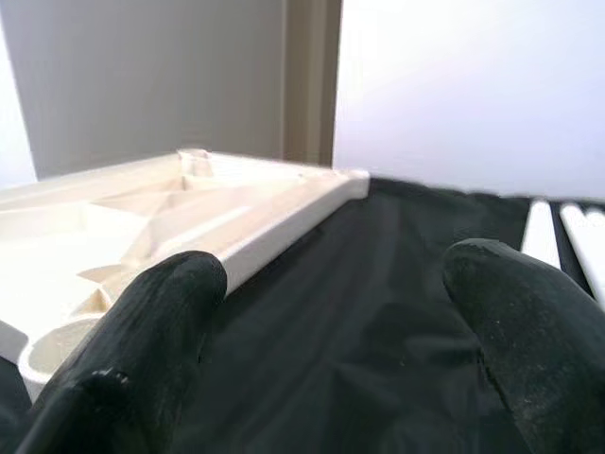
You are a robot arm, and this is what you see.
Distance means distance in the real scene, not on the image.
How much distance lies between the spot at pixel (205, 274) and the spot at pixel (327, 180), point to point? -> around 0.460 m
Quick check: how far is the spot at pixel (250, 281) from the spot at pixel (455, 389)? -> around 0.178 m
In this image, is the spot at pixel (313, 432) over 0.4 m away from the camera? (Y/N) -> N
Please report the distance between the lens and the spot at pixel (250, 281). -> around 0.323 m
Which one is less deep in the scene, the spot at pixel (205, 274) or the spot at pixel (327, 180)? -> the spot at pixel (205, 274)
I'm trying to figure out how much farther back the spot at pixel (334, 328) is than the spot at pixel (541, 325). Any idea? -> around 0.197 m
At what distance from the camera does the spot at pixel (455, 389) appear? -> around 0.207 m
